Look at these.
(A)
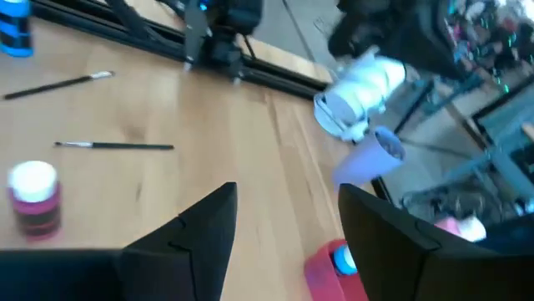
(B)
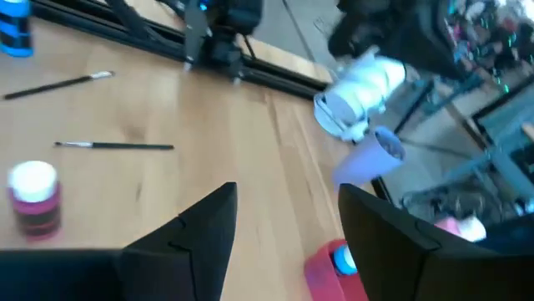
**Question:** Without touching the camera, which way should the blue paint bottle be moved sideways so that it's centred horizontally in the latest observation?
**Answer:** Right.

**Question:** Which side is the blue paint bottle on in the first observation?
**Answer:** Left.

